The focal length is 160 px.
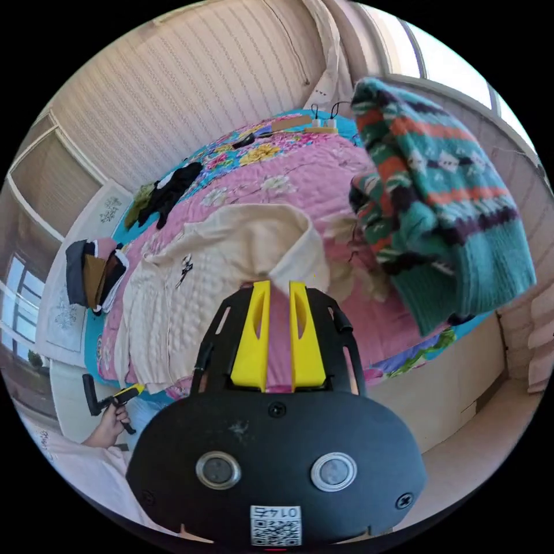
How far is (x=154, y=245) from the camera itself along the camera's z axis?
608 mm

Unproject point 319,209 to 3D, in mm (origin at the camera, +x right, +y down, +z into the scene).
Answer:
(107, -193, 390)

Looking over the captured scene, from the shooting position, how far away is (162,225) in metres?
0.650

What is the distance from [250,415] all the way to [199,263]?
446mm

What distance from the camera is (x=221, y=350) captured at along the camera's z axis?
6.9cm

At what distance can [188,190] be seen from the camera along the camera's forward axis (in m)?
0.744

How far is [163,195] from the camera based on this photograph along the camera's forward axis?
2.525ft

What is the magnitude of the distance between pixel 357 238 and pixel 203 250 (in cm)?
40.6

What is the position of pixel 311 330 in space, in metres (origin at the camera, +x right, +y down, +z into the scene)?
(0.017, 0.024, 0.079)

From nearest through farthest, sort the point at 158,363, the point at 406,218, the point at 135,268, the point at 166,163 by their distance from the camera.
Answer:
the point at 406,218
the point at 158,363
the point at 135,268
the point at 166,163

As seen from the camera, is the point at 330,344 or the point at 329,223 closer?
the point at 330,344

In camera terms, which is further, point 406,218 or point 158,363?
point 158,363

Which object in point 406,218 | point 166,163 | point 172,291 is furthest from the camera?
point 166,163

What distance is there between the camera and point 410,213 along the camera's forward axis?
115mm

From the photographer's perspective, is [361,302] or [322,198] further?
[322,198]

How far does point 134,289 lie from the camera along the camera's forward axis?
0.516 m

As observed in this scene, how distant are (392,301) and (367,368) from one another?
0.126 m

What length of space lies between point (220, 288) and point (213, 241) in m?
0.147

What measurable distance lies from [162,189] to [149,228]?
1.331ft

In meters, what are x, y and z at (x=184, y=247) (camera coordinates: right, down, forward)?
(-0.294, -0.113, 0.458)

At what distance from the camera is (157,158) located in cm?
109.8

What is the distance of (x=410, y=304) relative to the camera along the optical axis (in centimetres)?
16.8

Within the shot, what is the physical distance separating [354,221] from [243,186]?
16.95 inches
